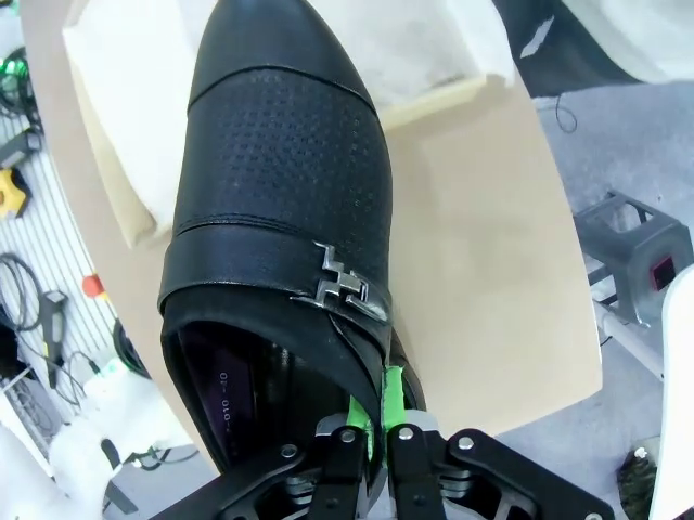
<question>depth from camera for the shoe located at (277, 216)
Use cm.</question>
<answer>Approximately 11.9 cm.</answer>
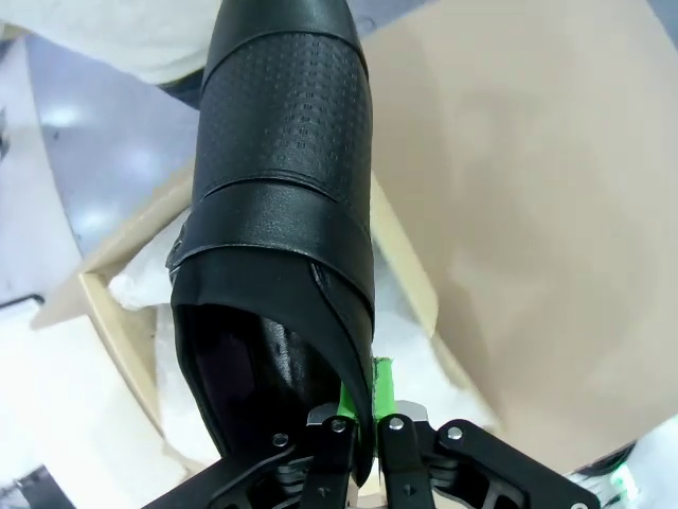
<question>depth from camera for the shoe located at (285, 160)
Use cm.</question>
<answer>Approximately 11.3 cm.</answer>
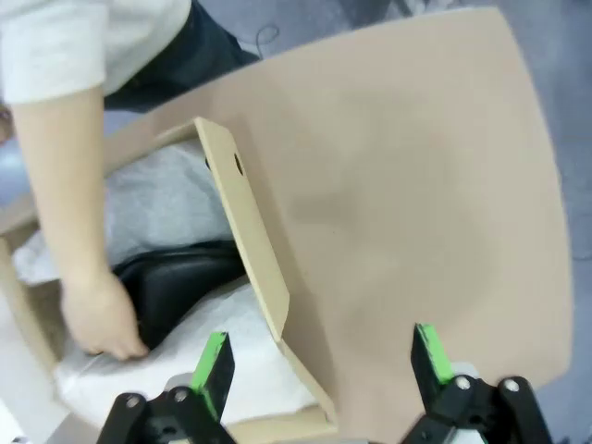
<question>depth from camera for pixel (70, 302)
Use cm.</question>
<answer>Approximately 27.9 cm.</answer>
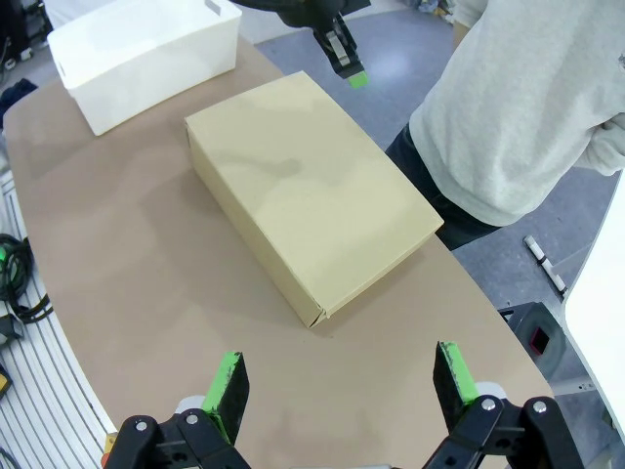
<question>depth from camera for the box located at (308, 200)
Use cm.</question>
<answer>Approximately 44.3 cm.</answer>
